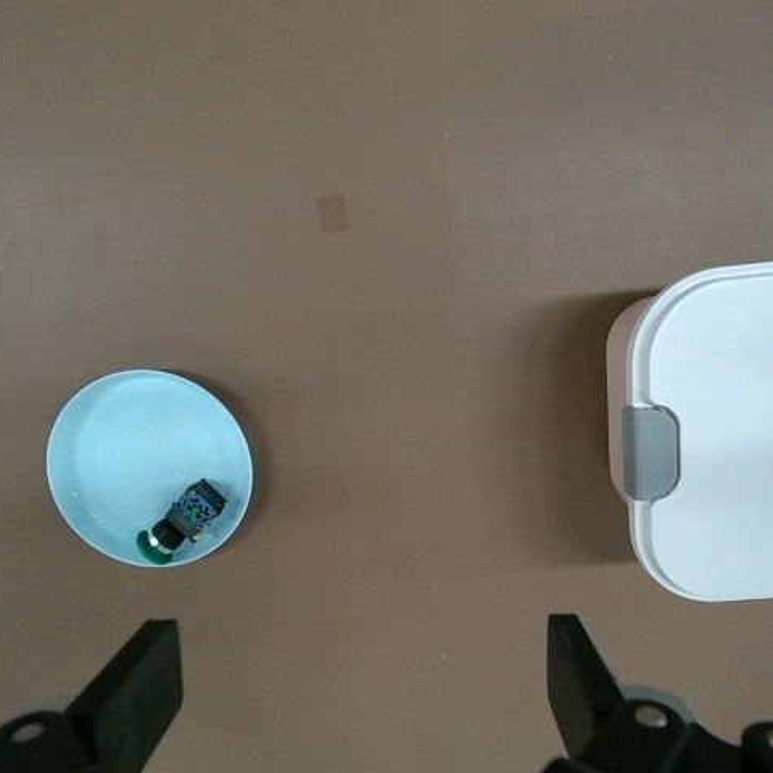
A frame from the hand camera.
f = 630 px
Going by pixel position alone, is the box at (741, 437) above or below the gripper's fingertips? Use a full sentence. In the frame, the box at (741, 437) is above the gripper's fingertips.
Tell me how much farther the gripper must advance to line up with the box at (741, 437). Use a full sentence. Moving straight along its axis, the tool tip reaches the level of the box at (741, 437) after 10.3in.
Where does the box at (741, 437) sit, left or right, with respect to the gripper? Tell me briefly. The box at (741, 437) is positioned to the gripper's right.
